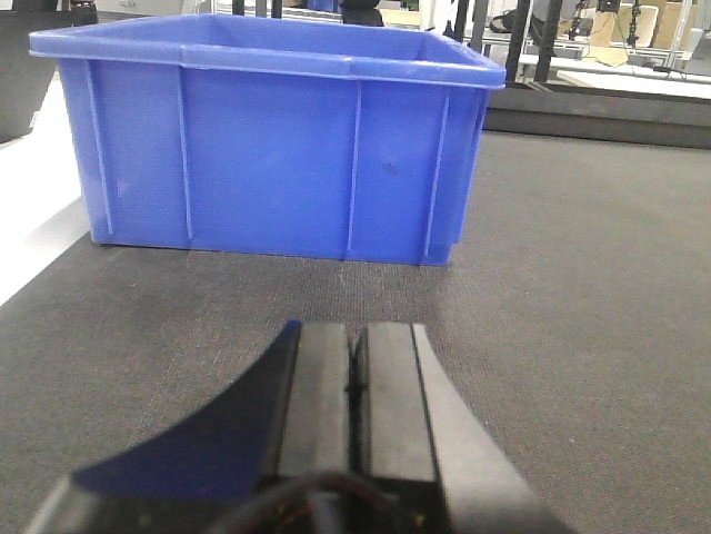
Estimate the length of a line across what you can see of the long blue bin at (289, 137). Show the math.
True span ≈ 32.1 cm
Opposite edges: (71, 123), (477, 149)
Span in the image = √((477 - 71)² + (149 - 123)²) = 407 px
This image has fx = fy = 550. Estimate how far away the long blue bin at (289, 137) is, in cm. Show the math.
Depth = focal length · true span / span in the image = 550 · 32.1 / 407 = 43.4 cm
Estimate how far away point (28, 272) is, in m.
0.44
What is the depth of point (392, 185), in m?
0.45
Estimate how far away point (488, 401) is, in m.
0.33
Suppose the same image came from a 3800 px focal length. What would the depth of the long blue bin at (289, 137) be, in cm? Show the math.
Depth = focal length · true span / span in the image = 3800 · 32.1 / 407 = 299.7 cm
